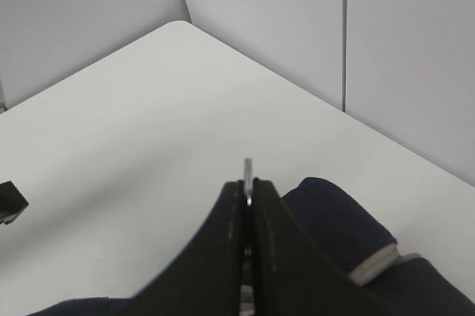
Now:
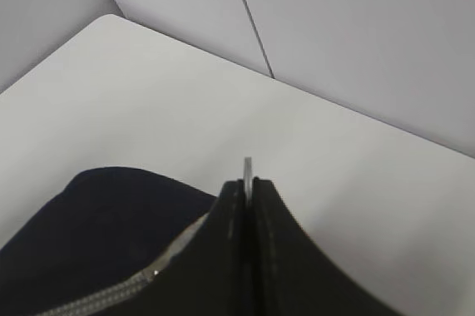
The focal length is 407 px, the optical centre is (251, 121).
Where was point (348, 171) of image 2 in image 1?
[416, 209]
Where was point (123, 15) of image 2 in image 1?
[193, 23]
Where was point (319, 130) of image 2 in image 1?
[389, 168]
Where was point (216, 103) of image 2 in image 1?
[290, 125]
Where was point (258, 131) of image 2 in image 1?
[331, 158]
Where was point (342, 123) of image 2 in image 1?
[411, 166]
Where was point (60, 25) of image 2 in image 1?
[136, 22]
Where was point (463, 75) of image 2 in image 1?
out of view
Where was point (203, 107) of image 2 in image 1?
[277, 126]
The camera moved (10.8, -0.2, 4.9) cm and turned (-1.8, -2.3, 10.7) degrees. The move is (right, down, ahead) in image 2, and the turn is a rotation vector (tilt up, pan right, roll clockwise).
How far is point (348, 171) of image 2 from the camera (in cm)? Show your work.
Match in image 1: (416, 209)
Lens distortion: small
With the camera's turn undone = (416, 209) rotated by (1.8, 2.3, -10.7) degrees = (447, 163)
Shift in x = 447 - 348 = 99 px
Pixels from centre = 447 - 251 = 196 px
Depth = (focal length * move right - pixels from centre * move ahead) / shift = (407 * 10.8 - 196 * 4.9) / 99 = (4395.6 - 960.4) / 99 = 3435.2 / 99 = 34.7 cm
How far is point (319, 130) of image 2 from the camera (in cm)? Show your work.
Match in image 1: (389, 168)
Lens distortion: small
With the camera's turn undone = (389, 168) rotated by (1.8, 2.3, -10.7) degrees = (412, 127)
Shift in x = 412 - 319 = 93 px
Pixels from centre = 412 - 251 = 161 px
Depth = (focal length * move right - pixels from centre * move ahead) / shift = (407 * 10.8 - 161 * 4.9) / 93 = (4395.6 - 788.9) / 93 = 3606.7 / 93 = 38.8 cm
